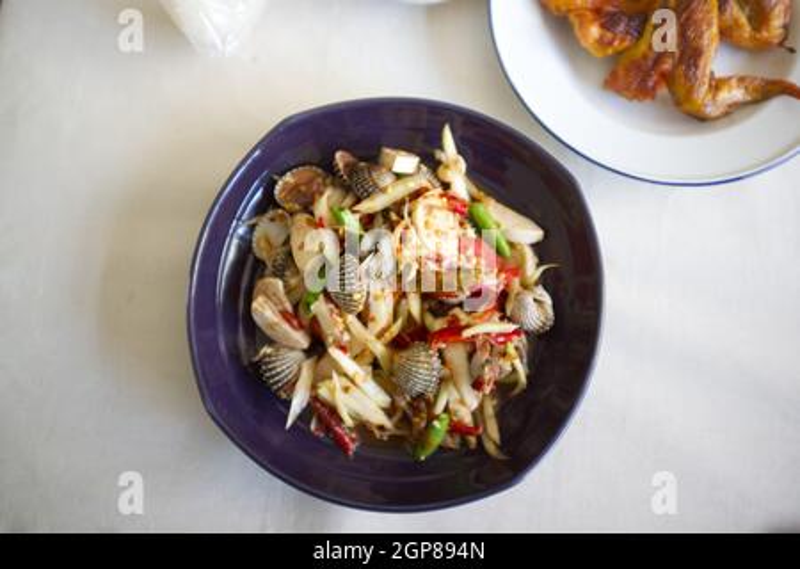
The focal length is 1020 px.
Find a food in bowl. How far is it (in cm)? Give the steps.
Position in the image: (397, 301)
Opposite edges: (315, 166), (496, 457)
Span in pixels = √((496 - 315)² + (457 - 166)²) = 343 px
True span ≈ 18.1 cm
Distance = focal length · true span / span in pixels = 1020 · 18.1 / 343 = 53.8 cm
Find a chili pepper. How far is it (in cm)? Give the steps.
Position in the image: (335, 427)
Opposite edges: (312, 397), (352, 454)
Span in pixels = √((352 - 312)² + (454 - 397)²) = 70 px
True span ≈ 3.7 cm
Distance = focal length · true span / span in pixels = 1020 · 3.7 / 70 = 53.9 cm
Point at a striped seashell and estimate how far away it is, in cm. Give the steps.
Position in the image: (349, 285)
Opposite edges: (347, 253), (351, 313)
Span in pixels = √((351 - 347)² + (313 - 253)²) = 60 px
True span ≈ 3.1 cm
Distance = focal length · true span / span in pixels = 1020 · 3.1 / 60 = 52.7 cm
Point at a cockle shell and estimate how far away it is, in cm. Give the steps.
Position in the image: (278, 315)
Opposite edges: (258, 281), (297, 349)
Span in pixels = √((297 - 258)² + (349 - 281)²) = 78 px
True span ≈ 4.0 cm
Distance = focal length · true span / span in pixels = 1020 · 4.0 / 78 = 52.3 cm
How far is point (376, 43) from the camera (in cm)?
59.6
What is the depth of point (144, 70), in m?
0.592
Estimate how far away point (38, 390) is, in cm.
55.7
